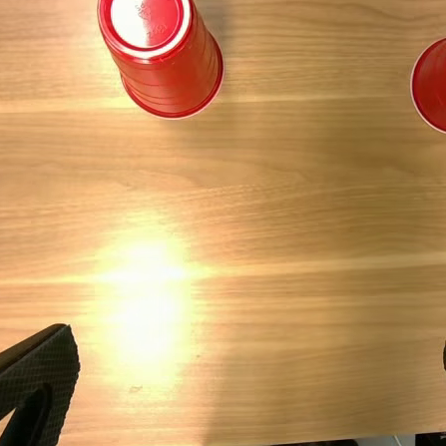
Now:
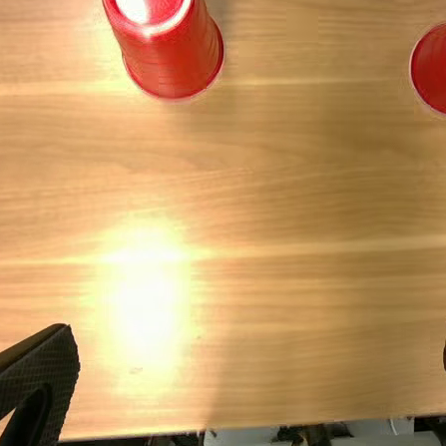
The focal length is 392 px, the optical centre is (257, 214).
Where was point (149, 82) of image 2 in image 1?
[147, 101]
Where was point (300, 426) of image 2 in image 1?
[301, 444]
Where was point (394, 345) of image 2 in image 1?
[396, 363]
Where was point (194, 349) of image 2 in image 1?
[193, 368]
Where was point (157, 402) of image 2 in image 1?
[156, 422]
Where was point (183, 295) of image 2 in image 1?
[182, 314]
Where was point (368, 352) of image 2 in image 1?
[370, 370]
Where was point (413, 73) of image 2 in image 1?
[414, 90]
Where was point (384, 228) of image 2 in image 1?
[386, 246]
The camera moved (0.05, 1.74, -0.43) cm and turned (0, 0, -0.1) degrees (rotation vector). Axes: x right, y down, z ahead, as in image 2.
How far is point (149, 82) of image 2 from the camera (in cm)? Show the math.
Match in image 1: (147, 101)
Lens distortion: small
Corrected for the turn = (147, 101) rotated by (0, 0, 0.1) degrees = (147, 101)
Shift in y = 101 - 82 = 19 px
Pixels from centre = 101 - 214 = -113 px
Depth = (focal length · move down - pixels from centre · move ahead) / shift = (392 · 1.74 - (-113) · (-0.43)) / 19 = (682.08 - 48.59) / 19 = 633.49 / 19 = 33.3 cm
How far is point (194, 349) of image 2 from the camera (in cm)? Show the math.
Match in image 1: (193, 368)
Lens distortion: small
Corrected for the turn = (193, 368) rotated by (0, 0, 0.1) degrees = (193, 368)
Shift in y = 368 - 349 = 19 px
Pixels from centre = 368 - 214 = 154 px
Depth = (focal length · move down - pixels from centre · move ahead) / shift = (392 · 1.74 - 154 · (-0.43)) / 19 = (682.08 - (-66.22)) / 19 = 748.3 / 19 = 39.4 cm
